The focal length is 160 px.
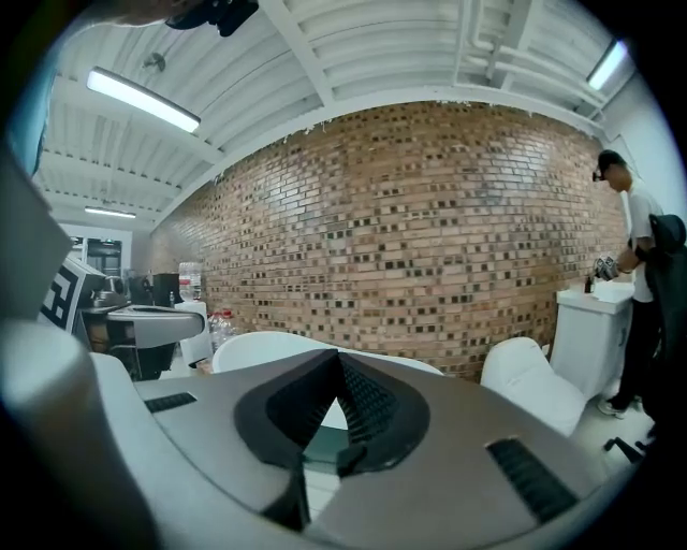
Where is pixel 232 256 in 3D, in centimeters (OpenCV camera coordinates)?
(-115.7, -14.5, 154.7)

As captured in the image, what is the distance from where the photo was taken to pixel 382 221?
1080mm

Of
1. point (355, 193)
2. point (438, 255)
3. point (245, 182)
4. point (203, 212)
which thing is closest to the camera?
point (438, 255)

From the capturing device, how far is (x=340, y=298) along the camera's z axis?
1.172m

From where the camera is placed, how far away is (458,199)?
3.005ft

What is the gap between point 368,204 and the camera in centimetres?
111.0

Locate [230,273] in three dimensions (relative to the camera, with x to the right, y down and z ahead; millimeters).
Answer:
(-1192, 40, 1558)

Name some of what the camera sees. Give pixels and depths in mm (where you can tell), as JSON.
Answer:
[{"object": "person", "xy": [633, 247]}, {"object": "tub", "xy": [268, 349], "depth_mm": 1122}]

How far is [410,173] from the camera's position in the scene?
3.328ft

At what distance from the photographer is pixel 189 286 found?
57.48 inches

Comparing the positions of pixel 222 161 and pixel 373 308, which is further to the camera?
pixel 222 161

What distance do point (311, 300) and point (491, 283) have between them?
1.300 m

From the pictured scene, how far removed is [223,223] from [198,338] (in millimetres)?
1365

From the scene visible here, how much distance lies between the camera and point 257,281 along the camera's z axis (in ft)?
4.680

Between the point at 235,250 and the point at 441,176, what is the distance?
6.446 ft

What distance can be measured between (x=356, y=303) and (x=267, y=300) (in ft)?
2.673

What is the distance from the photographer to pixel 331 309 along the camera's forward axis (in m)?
1.196

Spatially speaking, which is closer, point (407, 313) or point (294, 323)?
point (407, 313)
